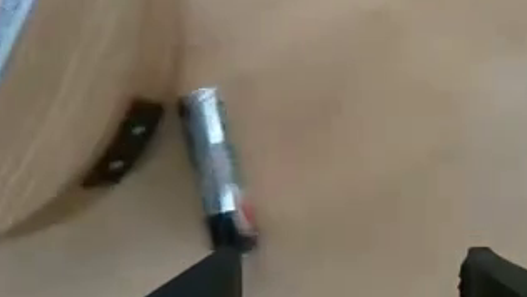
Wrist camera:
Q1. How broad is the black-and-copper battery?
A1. roughly 1.3 cm

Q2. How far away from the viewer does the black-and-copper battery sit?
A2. roughly 16.9 cm

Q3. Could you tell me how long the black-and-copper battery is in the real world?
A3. roughly 5.2 cm

